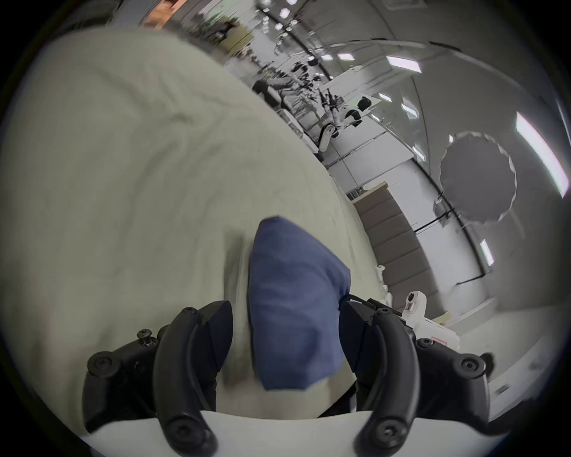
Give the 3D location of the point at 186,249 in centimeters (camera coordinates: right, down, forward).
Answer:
(-8.4, 1.7, 12.7)

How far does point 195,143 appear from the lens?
0.18 m

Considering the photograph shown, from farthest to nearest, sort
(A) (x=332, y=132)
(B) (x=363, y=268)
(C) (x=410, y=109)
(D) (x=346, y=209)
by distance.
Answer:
1. (C) (x=410, y=109)
2. (A) (x=332, y=132)
3. (D) (x=346, y=209)
4. (B) (x=363, y=268)

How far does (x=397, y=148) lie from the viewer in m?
2.54

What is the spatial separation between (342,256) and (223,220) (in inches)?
14.75

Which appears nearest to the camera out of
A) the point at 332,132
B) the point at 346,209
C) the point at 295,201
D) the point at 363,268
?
the point at 295,201

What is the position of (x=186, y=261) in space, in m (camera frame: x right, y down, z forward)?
(-0.082, 0.026, 0.122)

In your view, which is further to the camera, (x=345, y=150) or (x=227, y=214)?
(x=345, y=150)

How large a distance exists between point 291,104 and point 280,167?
5230 mm

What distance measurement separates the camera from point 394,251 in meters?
1.05

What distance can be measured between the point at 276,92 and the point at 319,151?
1.89 meters

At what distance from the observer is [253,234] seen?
0.667ft

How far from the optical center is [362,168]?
9.707ft

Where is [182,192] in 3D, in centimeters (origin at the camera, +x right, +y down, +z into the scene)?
(-10.1, -3.6, 14.3)

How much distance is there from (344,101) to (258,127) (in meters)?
6.43

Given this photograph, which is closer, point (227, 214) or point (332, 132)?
point (227, 214)

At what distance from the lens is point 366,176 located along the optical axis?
2.81 metres

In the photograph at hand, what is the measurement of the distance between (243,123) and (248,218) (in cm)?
28.4

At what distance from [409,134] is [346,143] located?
22.562ft

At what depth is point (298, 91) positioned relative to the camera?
3801 millimetres

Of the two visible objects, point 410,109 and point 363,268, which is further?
point 410,109

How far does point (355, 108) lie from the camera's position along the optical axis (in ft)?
6.69

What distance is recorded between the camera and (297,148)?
0.69 metres
